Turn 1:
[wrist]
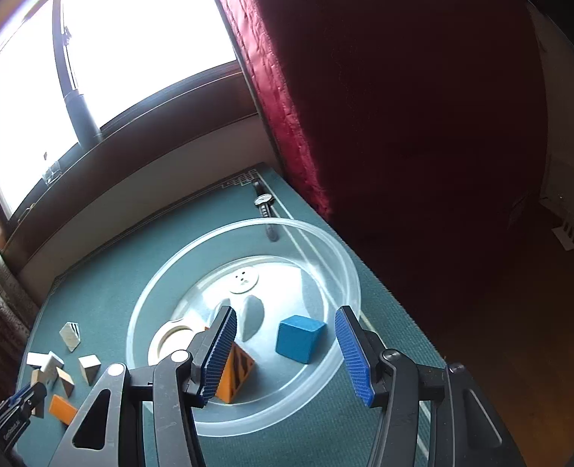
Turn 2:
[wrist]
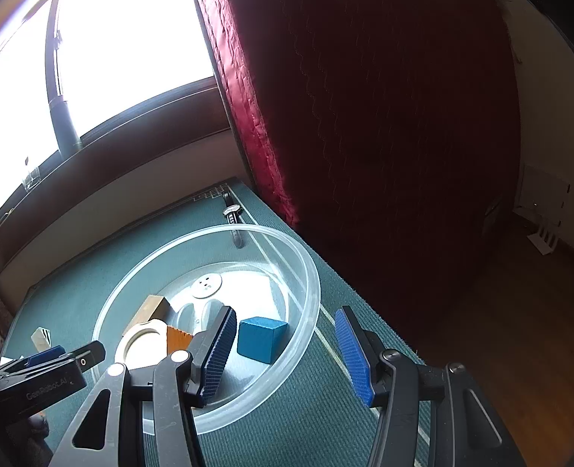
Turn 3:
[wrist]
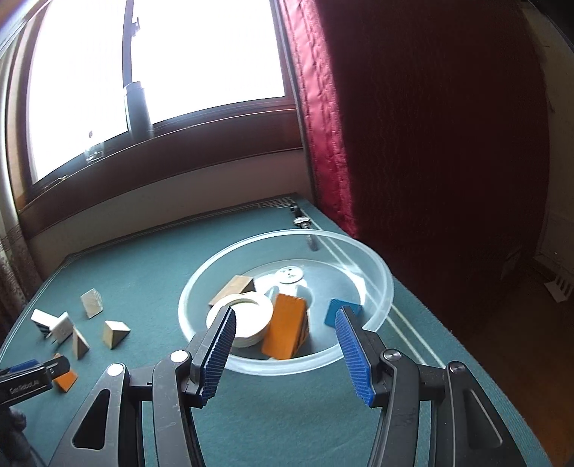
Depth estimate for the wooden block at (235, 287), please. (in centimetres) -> Roughly 26.8 centimeters
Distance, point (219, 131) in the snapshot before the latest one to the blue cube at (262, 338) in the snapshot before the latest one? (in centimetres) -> Roughly 48.5 centimeters
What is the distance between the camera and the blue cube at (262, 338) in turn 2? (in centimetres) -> Roughly 15.5 centimeters
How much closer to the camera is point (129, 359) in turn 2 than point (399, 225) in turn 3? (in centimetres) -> 26.1 centimeters
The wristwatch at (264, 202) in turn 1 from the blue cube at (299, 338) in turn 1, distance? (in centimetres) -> Roughly 23.8 centimeters
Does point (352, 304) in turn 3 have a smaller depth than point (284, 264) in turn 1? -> Yes
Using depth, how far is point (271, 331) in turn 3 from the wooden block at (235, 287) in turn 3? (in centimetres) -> Roughly 9.1 centimeters
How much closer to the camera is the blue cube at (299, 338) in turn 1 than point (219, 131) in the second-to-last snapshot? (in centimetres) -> 33.2 centimeters
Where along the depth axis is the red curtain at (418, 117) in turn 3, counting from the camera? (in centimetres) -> Roughly 33.8 centimeters
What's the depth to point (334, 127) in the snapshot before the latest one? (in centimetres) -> Roughly 30.1 centimeters
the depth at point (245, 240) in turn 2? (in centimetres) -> Roughly 27.9 centimeters
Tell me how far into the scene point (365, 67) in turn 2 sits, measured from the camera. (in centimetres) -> Roughly 27.3 centimeters
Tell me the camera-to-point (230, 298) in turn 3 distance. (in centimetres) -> Roughly 23.6 centimeters
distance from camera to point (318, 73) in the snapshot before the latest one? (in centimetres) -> Roughly 26.3 centimeters
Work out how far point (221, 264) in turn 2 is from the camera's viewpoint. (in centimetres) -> Roughly 26.3 centimeters
